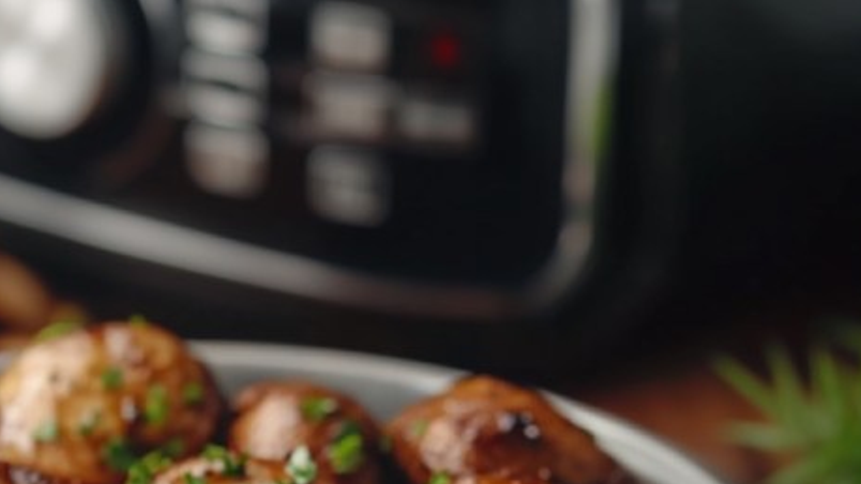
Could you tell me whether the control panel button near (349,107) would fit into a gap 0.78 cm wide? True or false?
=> False.
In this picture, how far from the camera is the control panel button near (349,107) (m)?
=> About 0.583 m.
